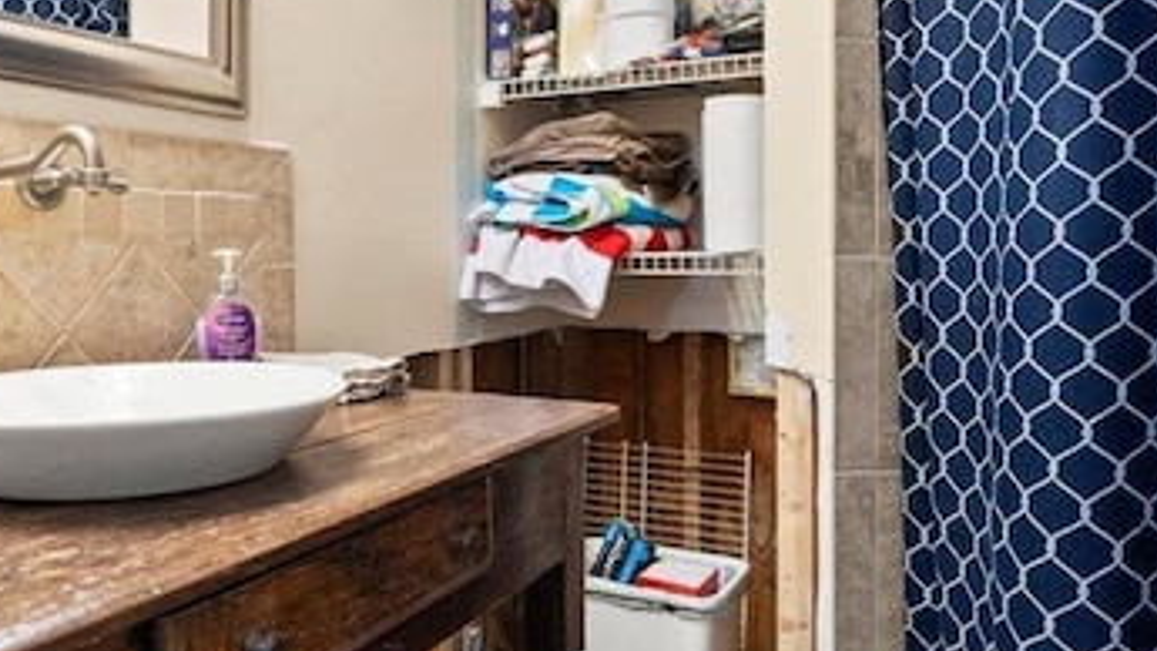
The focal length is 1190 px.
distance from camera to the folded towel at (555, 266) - 1.71 m
